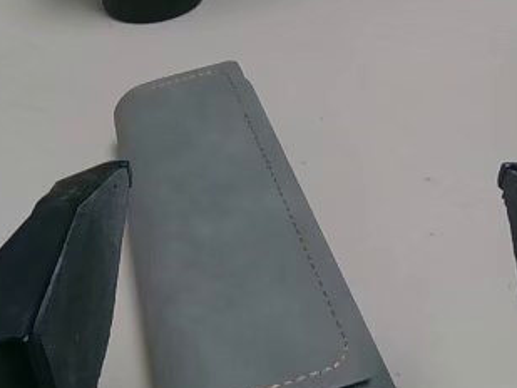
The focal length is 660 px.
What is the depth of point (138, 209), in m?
0.21
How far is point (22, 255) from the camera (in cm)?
8.8
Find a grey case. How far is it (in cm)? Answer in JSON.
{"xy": [253, 320], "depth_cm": 17.3}
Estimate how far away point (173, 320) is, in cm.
17.5
